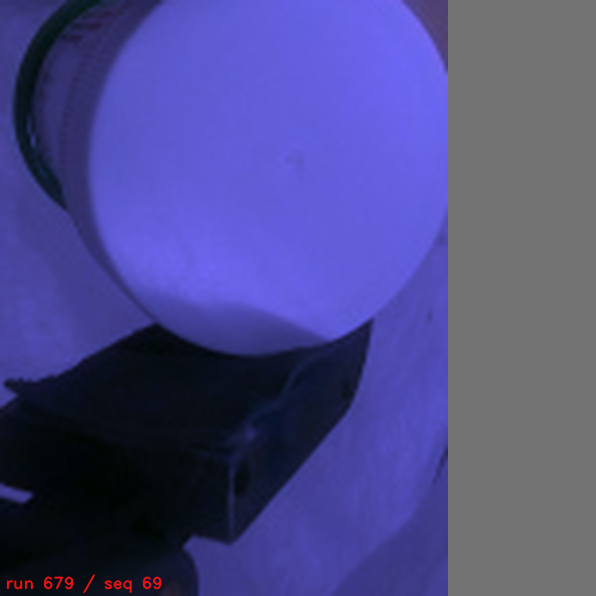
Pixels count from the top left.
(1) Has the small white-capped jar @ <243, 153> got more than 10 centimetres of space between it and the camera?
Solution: no
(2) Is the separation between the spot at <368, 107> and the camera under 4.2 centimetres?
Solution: no
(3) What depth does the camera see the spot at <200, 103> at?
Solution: 7.3 centimetres
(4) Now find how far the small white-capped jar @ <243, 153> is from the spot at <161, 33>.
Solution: 1.3 centimetres
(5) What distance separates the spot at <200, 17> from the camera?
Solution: 7.1 centimetres
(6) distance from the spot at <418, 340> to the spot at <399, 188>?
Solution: 21.1 centimetres
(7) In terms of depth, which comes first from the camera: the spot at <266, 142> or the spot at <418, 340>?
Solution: the spot at <266, 142>
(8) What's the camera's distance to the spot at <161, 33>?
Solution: 7.0 centimetres
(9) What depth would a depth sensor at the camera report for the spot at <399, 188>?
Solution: 8.3 centimetres
